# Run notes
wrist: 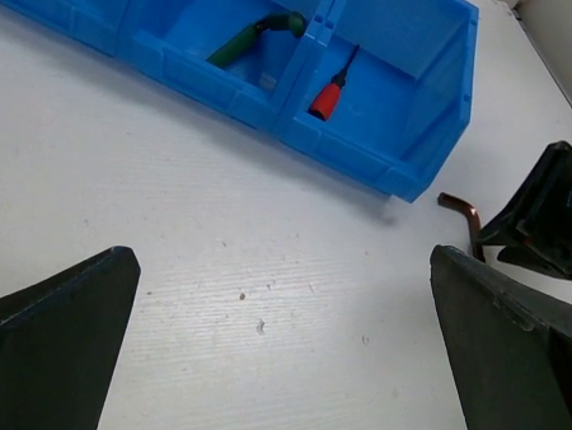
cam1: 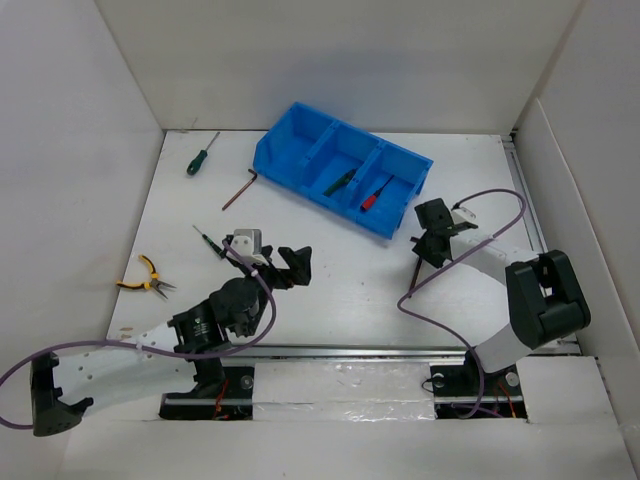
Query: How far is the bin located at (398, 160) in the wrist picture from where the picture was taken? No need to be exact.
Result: 45cm
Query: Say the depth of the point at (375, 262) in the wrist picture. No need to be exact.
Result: 45cm
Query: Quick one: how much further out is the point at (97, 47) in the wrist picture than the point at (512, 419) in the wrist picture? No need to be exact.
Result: 35cm
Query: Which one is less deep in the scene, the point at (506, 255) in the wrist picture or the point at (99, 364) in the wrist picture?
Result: the point at (99, 364) in the wrist picture
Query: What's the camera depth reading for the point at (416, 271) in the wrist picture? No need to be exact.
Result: 47cm
